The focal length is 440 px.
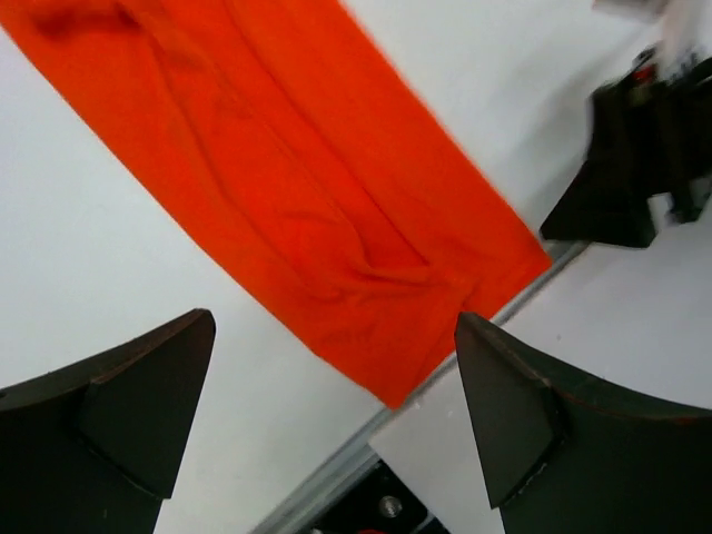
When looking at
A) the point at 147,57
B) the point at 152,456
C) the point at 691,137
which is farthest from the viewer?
the point at 147,57

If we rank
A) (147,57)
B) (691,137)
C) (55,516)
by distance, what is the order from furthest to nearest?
(147,57), (691,137), (55,516)

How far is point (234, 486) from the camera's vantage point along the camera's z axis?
397 millimetres

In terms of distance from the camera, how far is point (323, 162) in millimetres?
367

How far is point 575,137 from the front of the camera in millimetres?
386

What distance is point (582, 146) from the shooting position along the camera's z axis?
38.7 cm

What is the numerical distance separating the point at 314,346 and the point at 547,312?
0.21 m

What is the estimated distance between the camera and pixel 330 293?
1.250ft

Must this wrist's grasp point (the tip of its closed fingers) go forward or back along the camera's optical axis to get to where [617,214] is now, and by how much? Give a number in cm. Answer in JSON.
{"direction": "forward", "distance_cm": 12.5}

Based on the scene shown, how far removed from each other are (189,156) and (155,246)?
84 millimetres

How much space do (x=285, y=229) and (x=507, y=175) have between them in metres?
0.20

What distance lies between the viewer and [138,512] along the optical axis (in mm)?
100

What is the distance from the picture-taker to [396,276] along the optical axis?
0.38 m

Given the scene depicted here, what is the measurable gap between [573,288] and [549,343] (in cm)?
5.4

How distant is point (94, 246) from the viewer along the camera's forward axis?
37.4 cm

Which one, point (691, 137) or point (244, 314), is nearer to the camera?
point (691, 137)

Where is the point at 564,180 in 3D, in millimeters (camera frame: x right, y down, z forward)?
(194, -81, 389)

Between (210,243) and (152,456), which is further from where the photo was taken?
(210,243)

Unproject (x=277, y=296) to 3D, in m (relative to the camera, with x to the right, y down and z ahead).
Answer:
(-0.061, 0.022, 0.382)

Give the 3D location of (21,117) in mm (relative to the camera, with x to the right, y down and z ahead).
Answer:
(-274, -129, 363)

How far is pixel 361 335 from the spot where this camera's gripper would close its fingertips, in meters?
0.24

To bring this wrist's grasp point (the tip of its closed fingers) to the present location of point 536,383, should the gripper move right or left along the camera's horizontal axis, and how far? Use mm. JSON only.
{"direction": "right", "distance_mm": 42}

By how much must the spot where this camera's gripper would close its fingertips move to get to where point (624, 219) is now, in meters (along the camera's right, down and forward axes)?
(0.180, -0.049, 0.123)

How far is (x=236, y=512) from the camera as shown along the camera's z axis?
0.40 meters

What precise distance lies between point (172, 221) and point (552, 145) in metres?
0.34

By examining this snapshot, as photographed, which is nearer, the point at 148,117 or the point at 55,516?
the point at 55,516

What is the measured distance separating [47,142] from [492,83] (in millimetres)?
385
